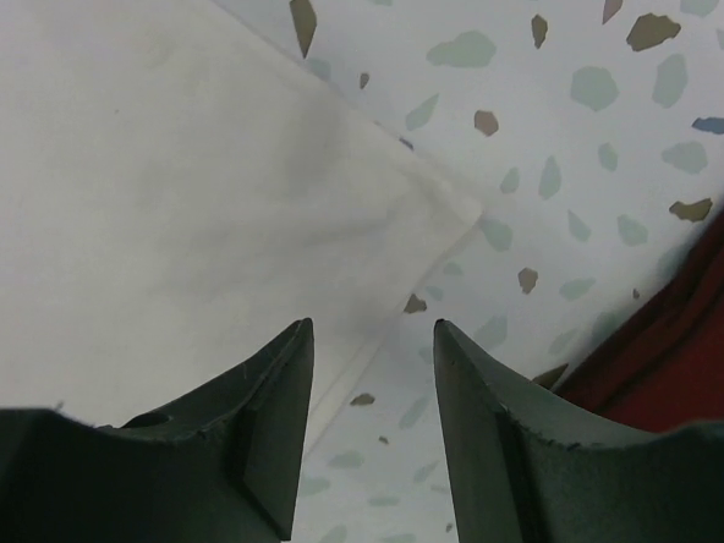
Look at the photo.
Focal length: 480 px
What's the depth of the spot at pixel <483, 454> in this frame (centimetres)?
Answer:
8.4 cm.
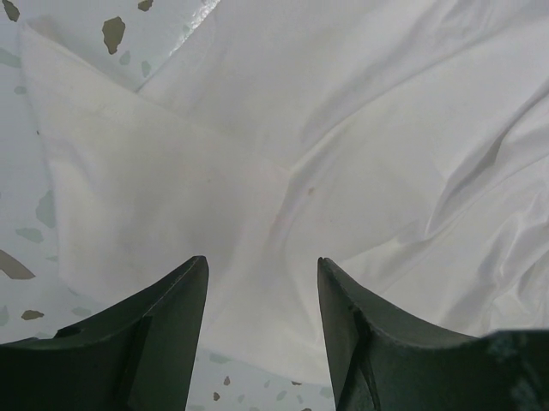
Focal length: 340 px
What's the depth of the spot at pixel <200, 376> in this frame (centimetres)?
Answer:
26.0 cm.
